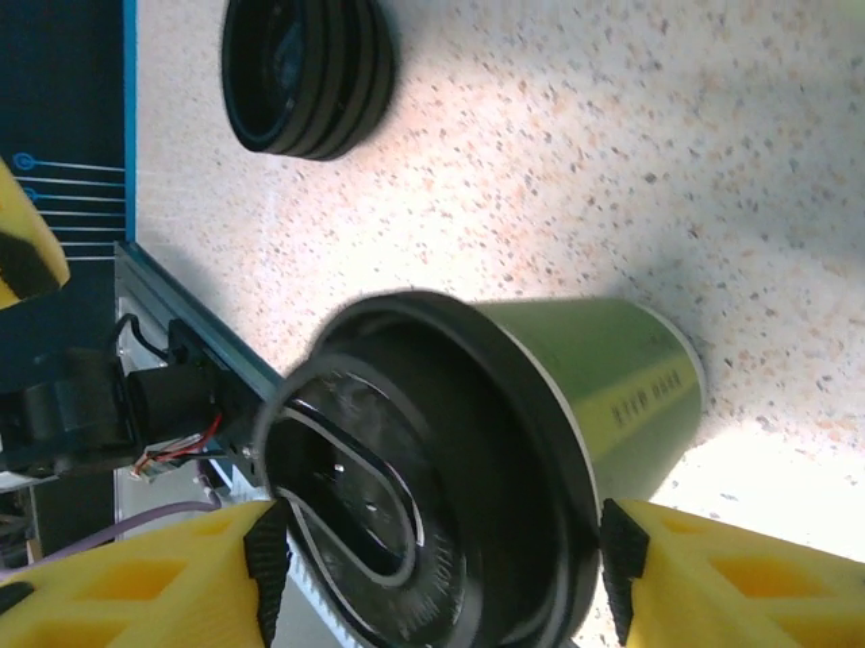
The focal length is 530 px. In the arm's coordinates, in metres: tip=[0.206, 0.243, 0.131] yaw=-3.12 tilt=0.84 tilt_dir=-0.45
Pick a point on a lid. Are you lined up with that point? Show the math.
Lid: pixel (446, 473)
Going straight down, the gripper lands at: (442, 525)
Gap right in the picture ≈ 0.001 m
Gap up in the picture ≈ 0.011 m
Picture right, in the arm's axes = (cos(yaw), sin(yaw)) = (cos(-3.12), sin(-3.12)) = (-1.000, -0.022)
Picture up, in the arm's axes = (-sin(yaw), cos(yaw)) = (0.022, -1.000)
Move = gap right · picture right + gap up · picture up = 0.001 · (-1.000, -0.022) + 0.011 · (0.022, -1.000) = (-0.001, -0.011) m
Goal = tip + move = (0.206, 0.243) + (-0.001, -0.011) = (0.205, 0.232) m
Distance to move = √((-0.001)² + (-0.011)²) = 0.011 m
Lined up (within 0.02 m)? 0.011 < 0.02, so yes
